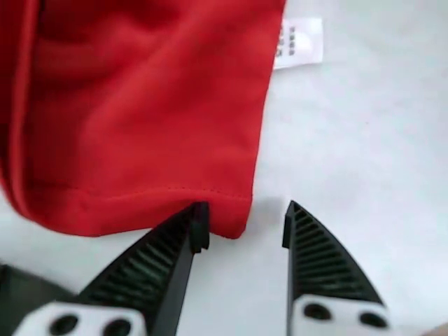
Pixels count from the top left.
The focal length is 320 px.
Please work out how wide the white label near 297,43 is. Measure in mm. 15 millimeters
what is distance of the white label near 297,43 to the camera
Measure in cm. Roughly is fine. 11 centimeters
